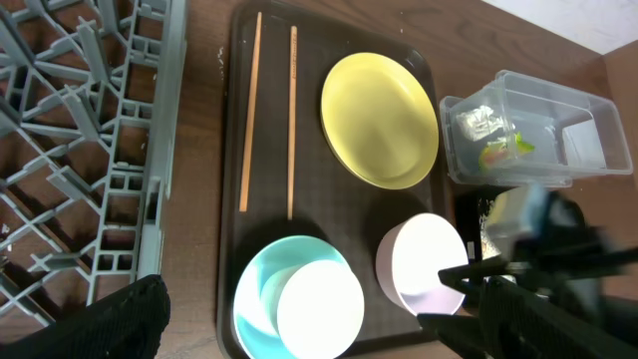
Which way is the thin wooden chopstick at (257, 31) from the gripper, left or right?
Left.
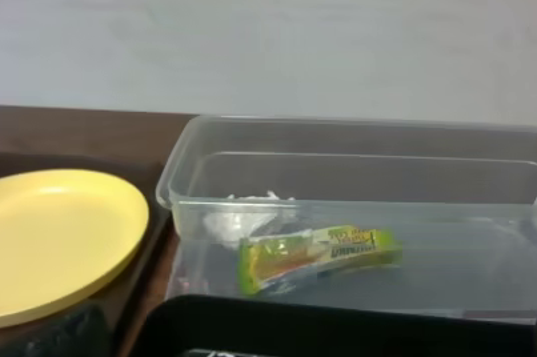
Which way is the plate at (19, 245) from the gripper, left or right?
Left.
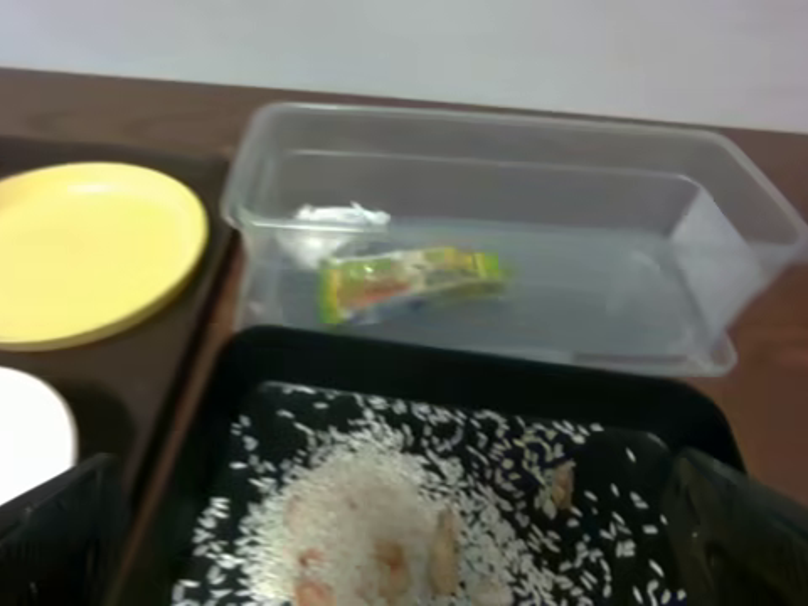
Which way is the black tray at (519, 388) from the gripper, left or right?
Right.
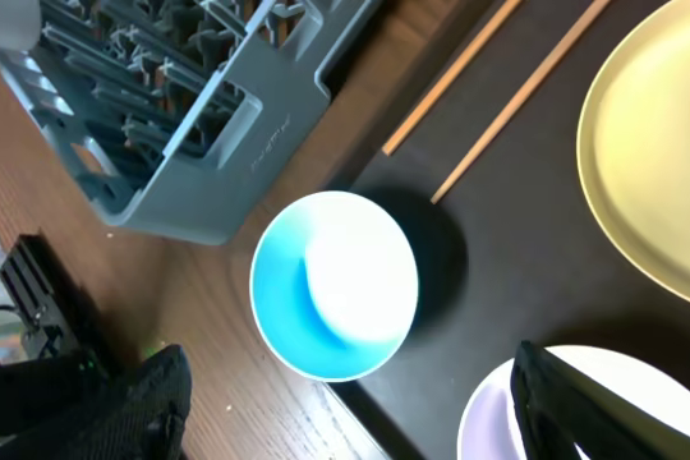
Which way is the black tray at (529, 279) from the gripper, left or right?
Right.
